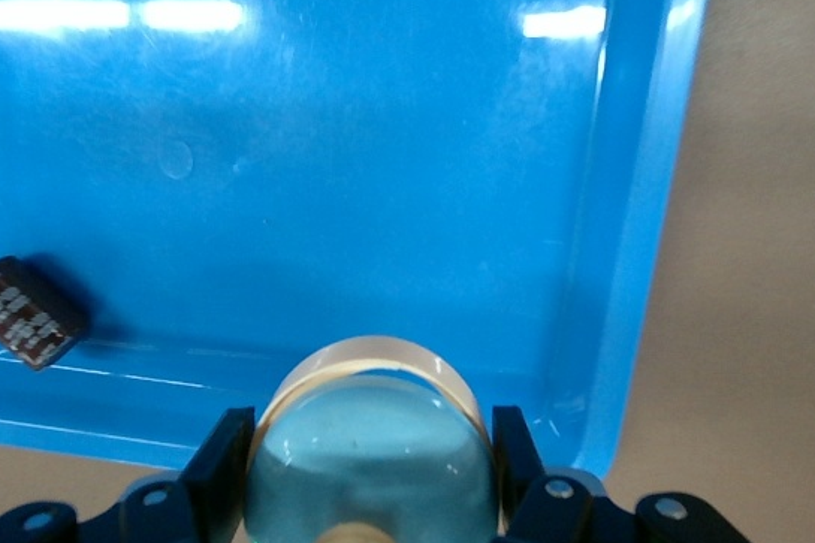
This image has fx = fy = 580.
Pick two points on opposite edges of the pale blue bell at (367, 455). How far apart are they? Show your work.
Physical size ~ 5.5 cm
Edge pixels: (248, 455), (492, 455)
Size in pixels = 492 - 248 = 244 px
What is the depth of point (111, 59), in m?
0.24
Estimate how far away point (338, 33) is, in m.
0.23
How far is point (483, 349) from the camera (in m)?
0.26
